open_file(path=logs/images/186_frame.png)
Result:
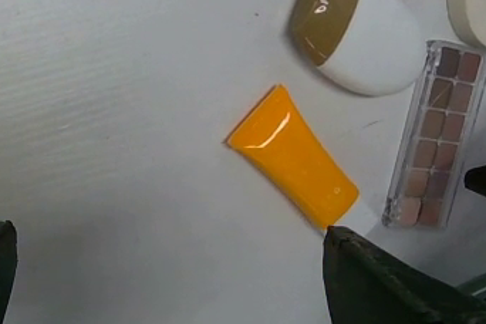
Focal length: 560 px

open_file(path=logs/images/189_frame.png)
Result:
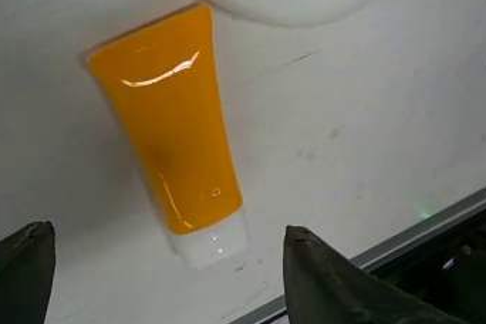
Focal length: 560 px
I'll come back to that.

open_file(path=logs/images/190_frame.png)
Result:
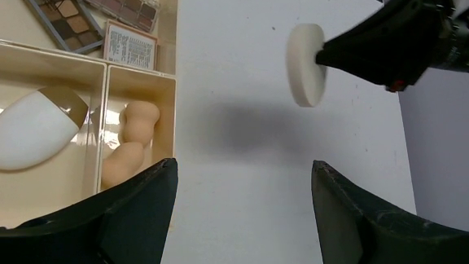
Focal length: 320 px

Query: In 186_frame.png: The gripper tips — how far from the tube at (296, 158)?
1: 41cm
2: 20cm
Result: 2
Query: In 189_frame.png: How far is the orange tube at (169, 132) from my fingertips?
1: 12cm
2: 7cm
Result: 2
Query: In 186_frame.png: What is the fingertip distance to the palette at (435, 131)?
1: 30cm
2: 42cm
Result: 1
